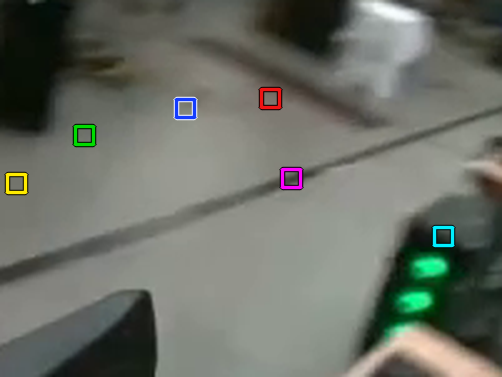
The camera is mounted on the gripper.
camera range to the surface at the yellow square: 3.01 meters
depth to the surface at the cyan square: 2.25 meters
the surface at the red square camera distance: 4.89 meters
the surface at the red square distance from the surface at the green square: 1.57 meters
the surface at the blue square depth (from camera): 4.28 meters
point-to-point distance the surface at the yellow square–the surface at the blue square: 1.41 meters
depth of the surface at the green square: 3.59 meters
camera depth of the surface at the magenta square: 3.82 meters
